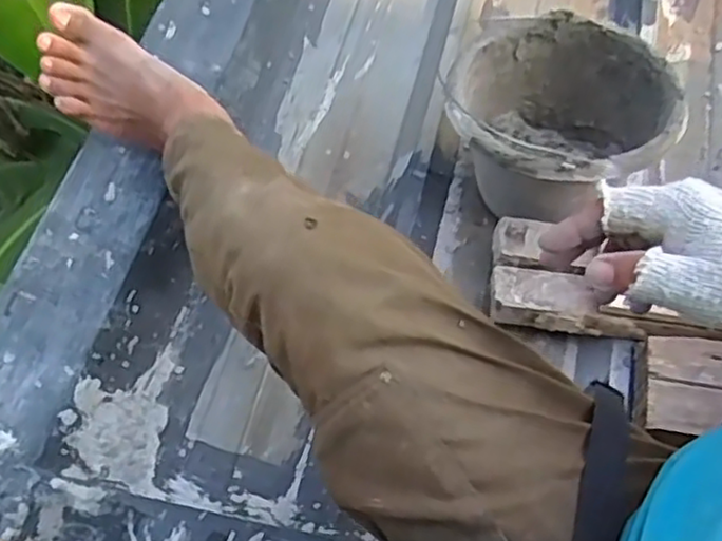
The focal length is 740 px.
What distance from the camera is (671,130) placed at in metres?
0.78

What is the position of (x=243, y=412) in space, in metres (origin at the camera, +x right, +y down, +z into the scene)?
(-0.120, 0.148, 0.748)

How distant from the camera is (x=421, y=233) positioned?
34.85 inches

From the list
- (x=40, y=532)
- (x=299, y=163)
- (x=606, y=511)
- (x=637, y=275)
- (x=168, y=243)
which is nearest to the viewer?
(x=637, y=275)

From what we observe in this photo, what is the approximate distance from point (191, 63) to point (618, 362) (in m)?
0.62

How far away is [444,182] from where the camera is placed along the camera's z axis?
37.15 inches

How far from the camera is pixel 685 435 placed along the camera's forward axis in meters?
0.69

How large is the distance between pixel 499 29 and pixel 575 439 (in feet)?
1.80

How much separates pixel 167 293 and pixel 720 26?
92.7 cm

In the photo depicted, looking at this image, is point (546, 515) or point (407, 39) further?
point (407, 39)

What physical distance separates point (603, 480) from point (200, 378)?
1.468 feet

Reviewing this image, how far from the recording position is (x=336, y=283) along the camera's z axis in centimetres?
43.3

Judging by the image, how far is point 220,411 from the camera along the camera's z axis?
75.3cm

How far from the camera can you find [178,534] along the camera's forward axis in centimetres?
61.3

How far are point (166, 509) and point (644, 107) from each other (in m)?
0.68

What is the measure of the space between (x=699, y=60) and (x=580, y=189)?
451 millimetres

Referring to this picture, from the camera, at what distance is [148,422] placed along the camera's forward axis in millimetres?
748

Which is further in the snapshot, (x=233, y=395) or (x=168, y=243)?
(x=168, y=243)

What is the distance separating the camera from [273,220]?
1.531 feet

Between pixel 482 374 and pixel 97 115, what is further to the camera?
pixel 97 115

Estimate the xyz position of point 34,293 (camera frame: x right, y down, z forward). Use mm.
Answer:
(-326, 27, 755)

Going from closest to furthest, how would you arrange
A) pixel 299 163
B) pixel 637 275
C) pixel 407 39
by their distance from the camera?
pixel 637 275 → pixel 299 163 → pixel 407 39

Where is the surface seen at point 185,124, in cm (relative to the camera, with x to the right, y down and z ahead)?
(-16.8, -13.6, 74.2)
